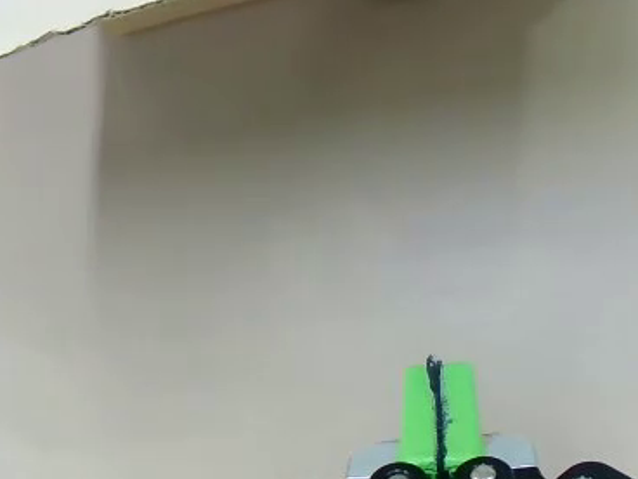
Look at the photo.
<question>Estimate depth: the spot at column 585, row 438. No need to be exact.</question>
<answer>288 mm</answer>
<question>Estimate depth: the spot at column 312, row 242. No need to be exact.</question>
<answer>344 mm</answer>
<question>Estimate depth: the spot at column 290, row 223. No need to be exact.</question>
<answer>349 mm</answer>
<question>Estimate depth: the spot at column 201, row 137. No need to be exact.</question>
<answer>374 mm</answer>
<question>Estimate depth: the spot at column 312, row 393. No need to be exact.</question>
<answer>328 mm</answer>
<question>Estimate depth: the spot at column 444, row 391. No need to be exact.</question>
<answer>133 mm</answer>
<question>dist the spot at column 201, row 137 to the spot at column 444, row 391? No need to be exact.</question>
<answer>277 mm</answer>
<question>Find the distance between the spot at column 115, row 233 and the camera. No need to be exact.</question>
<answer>378 mm</answer>
